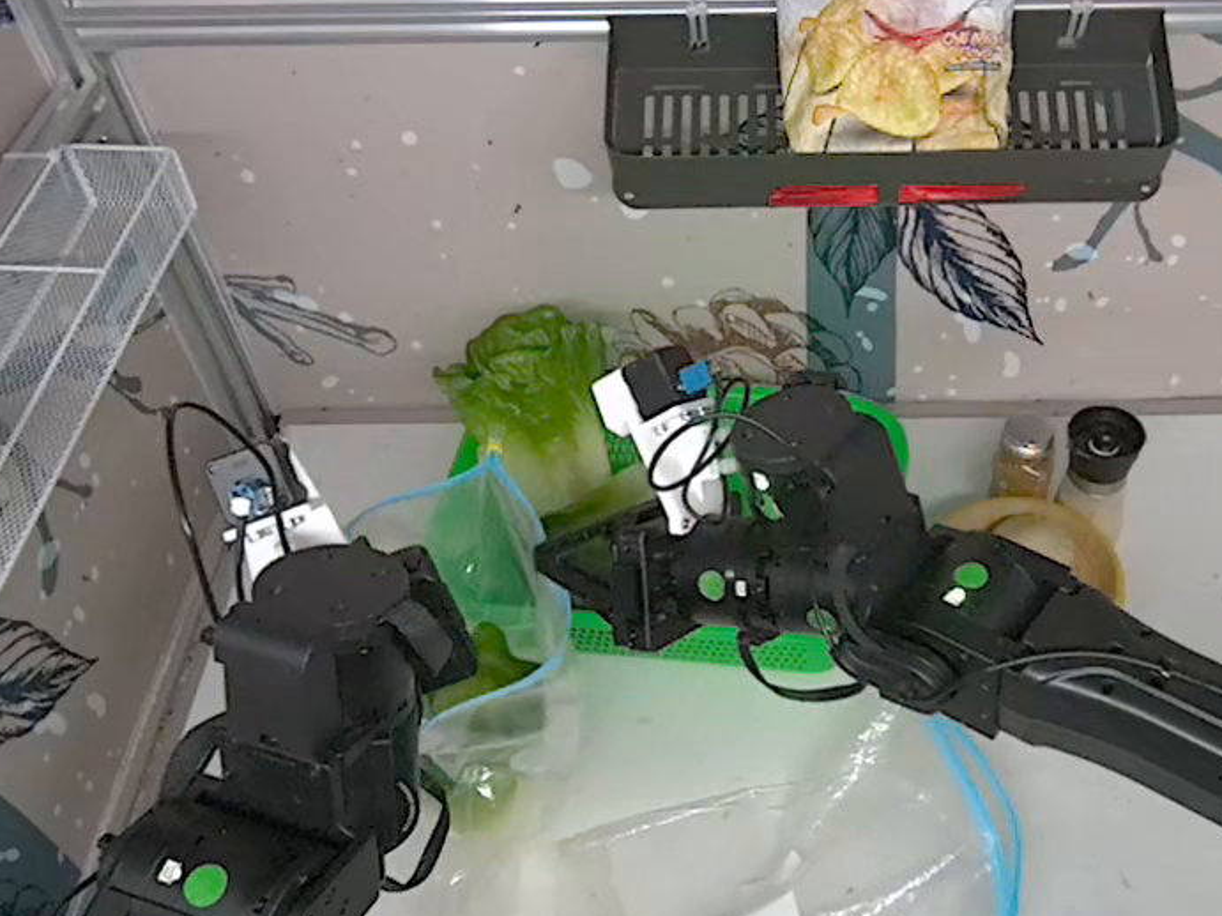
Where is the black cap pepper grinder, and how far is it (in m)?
(1107, 439), 1.054 m
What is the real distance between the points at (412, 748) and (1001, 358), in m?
0.836
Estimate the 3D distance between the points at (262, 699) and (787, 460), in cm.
23.1
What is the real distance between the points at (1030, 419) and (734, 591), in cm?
51.2
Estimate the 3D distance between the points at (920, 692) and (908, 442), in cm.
54.5
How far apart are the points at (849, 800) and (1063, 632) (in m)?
0.410
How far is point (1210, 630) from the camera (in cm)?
107.1
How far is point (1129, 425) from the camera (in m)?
1.063
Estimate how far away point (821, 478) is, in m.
0.547
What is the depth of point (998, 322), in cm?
123.7
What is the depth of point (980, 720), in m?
0.565
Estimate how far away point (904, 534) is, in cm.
59.9
